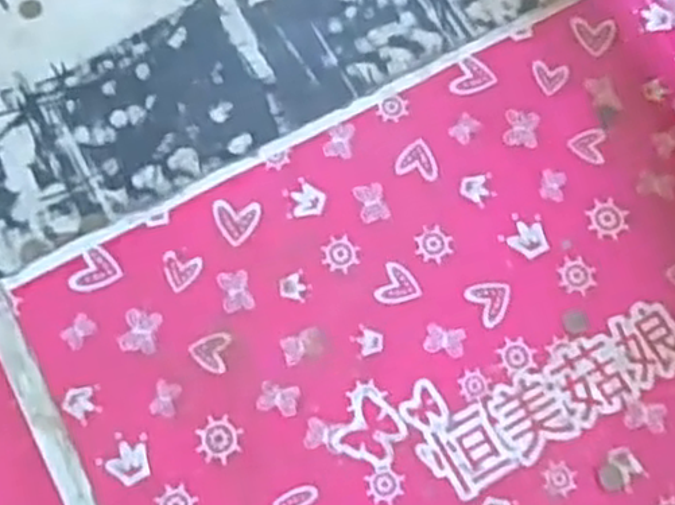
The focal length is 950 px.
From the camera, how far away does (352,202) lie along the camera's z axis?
435 millimetres

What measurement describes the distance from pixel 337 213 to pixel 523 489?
14.1cm

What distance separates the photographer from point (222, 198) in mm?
431

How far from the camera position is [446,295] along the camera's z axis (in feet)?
1.397

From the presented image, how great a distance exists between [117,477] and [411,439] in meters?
0.122

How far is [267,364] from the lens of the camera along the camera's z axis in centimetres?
41.1

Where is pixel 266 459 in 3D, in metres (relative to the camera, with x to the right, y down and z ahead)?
(-0.030, 0.086, 0.401)

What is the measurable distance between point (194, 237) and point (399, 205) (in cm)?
9.5

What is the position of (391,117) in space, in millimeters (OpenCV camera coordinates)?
(25, -64, 448)

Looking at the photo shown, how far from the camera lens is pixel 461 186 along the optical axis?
1.446 feet

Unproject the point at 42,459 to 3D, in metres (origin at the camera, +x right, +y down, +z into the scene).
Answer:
(-0.122, 0.085, 0.392)

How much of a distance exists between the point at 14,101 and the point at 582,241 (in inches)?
10.69

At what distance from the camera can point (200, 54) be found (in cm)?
45.1

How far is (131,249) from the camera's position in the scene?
1.379ft

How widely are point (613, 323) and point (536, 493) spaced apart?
82 mm

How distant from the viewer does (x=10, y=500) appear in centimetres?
38.6

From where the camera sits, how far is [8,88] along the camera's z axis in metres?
0.438

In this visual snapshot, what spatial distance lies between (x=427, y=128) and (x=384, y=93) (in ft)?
0.088
